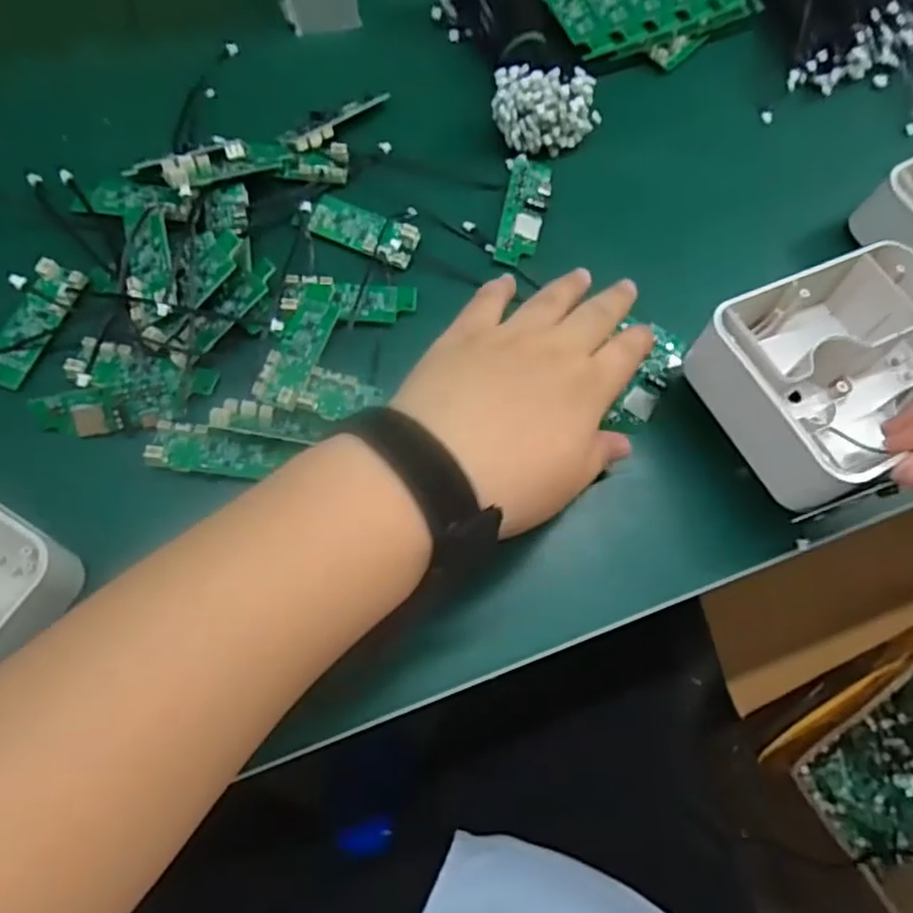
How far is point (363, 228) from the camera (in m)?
0.368
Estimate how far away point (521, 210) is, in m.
0.387
